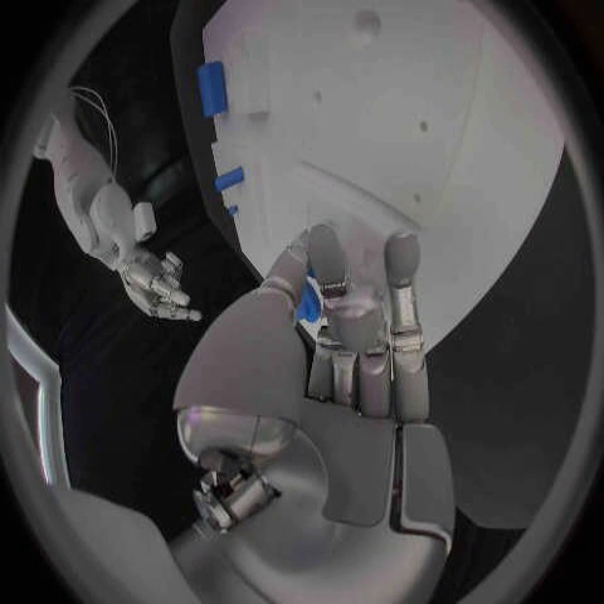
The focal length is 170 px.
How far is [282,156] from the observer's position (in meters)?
0.14

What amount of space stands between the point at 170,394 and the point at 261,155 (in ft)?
2.78

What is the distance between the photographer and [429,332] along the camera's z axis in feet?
0.36

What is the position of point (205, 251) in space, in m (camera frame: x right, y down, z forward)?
(-0.654, -0.274, 0.997)

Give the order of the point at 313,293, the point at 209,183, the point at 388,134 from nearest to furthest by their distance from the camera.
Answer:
the point at 388,134 → the point at 313,293 → the point at 209,183

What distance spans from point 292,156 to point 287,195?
0.117 feet

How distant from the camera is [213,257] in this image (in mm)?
967

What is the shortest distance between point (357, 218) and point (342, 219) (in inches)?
0.54

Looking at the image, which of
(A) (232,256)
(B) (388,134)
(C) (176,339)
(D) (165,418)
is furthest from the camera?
(A) (232,256)

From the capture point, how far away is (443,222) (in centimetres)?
7.2

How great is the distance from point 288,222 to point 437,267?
0.15 metres

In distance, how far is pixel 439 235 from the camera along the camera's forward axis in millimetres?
77

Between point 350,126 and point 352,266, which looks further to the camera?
point 352,266

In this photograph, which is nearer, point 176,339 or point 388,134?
point 388,134

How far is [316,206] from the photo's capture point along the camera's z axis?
0.14 m

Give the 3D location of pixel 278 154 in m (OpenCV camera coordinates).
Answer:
(-0.025, -0.115, 0.140)

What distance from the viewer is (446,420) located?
13.6 cm

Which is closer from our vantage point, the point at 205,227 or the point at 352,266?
the point at 352,266

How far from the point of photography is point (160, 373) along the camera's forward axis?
632mm

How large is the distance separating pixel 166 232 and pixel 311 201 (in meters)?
1.45

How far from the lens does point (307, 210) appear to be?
149 millimetres

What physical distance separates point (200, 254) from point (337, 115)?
115.6 centimetres

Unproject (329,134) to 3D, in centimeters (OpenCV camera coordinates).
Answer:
(1.6, -8.9, 9.2)
